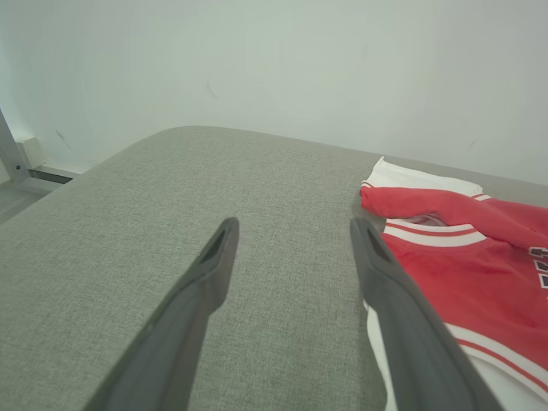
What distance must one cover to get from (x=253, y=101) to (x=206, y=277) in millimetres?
615

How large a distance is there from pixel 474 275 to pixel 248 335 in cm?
17.7

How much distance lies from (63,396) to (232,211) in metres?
0.184

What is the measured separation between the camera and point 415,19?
497 mm

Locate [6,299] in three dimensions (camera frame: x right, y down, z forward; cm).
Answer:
(-19.7, 6.9, 20.3)

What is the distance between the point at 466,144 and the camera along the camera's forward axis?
1.884 feet

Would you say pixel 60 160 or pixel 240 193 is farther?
pixel 60 160

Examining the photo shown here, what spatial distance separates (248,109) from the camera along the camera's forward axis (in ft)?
2.137

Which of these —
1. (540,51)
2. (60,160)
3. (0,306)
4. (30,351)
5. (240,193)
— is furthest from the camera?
(60,160)

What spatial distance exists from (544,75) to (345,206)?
1.767ft

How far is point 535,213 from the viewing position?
0.257 m

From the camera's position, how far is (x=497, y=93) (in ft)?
1.697

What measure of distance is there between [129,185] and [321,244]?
0.762 ft

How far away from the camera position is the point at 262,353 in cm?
17.6

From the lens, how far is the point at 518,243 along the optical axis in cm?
21.5

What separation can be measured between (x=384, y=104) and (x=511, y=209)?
14.99 inches

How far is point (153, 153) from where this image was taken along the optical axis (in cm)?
40.8

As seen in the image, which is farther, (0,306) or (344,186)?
(344,186)

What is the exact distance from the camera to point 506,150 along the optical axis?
560 mm

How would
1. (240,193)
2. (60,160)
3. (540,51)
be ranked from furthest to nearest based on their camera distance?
(60,160) > (540,51) > (240,193)

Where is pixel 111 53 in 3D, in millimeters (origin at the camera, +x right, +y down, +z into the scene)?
(-376, -352, 663)

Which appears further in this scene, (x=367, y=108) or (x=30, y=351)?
(x=367, y=108)

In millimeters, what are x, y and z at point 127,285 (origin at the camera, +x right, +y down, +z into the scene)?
(-111, 61, 214)
